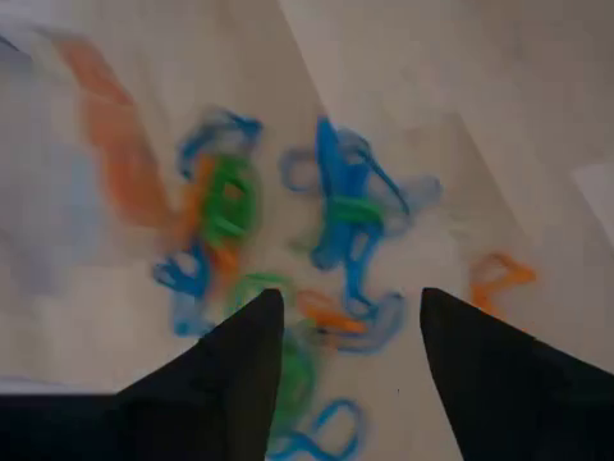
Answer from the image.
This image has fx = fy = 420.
<question>Which is closest to the camera between the point at column 261, row 386 and the point at column 127, row 311?</question>
<answer>point at column 261, row 386</answer>
<question>Which is closest to the camera between the point at column 374, row 101 and the point at column 76, row 274?</question>
<answer>point at column 374, row 101</answer>
<question>Which is closest to the camera between the point at column 453, row 261 and the point at column 113, row 228?</question>
<answer>point at column 453, row 261</answer>
<question>What's the depth of the point at column 32, row 154 in this frame? Give it in centimeters. Just the number.</question>
<answer>41.3</answer>
<question>What's the spatial distance between the point at column 261, row 386 and the point at column 76, row 274? Give it in centimeters. Just the number.</question>
<answer>34.8</answer>
<question>The point at column 374, row 101 and the point at column 113, row 228: distance? Give it in centimeters. Just the number.</question>
<answer>24.5</answer>
